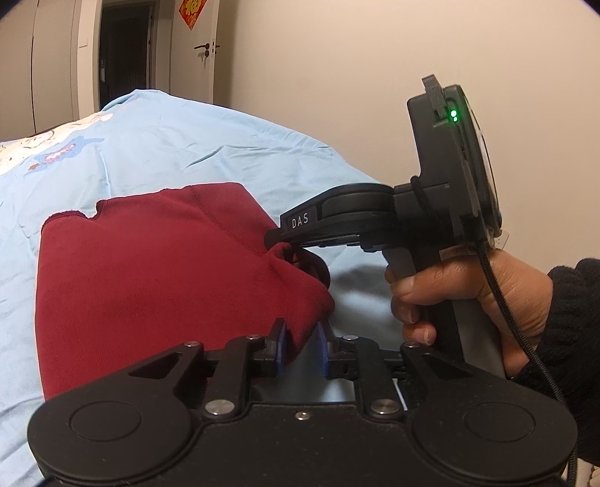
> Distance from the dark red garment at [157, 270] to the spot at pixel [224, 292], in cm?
approx 6.0 cm
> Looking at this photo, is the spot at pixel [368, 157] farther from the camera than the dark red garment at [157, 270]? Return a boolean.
True
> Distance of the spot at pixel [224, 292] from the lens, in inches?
7.3 in.
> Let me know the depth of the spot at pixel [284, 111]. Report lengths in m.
1.903 m from the camera.
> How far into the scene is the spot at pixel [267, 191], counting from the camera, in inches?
Maybe 14.7 in.
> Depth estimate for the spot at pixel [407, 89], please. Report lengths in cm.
That's 119.5 cm.
